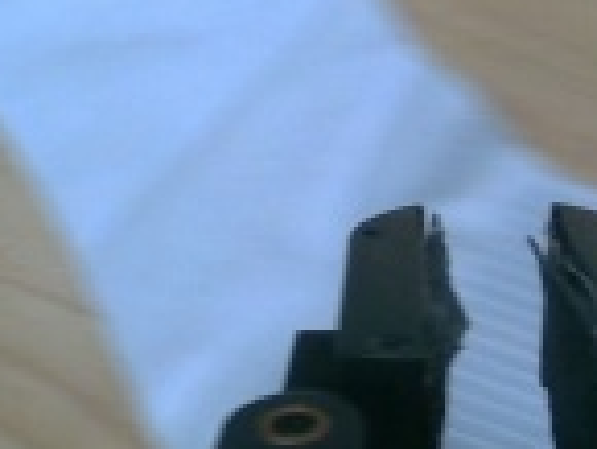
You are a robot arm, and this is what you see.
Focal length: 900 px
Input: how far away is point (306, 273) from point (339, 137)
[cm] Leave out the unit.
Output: 3
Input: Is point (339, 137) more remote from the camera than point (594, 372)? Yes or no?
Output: yes
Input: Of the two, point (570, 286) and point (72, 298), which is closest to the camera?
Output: point (570, 286)
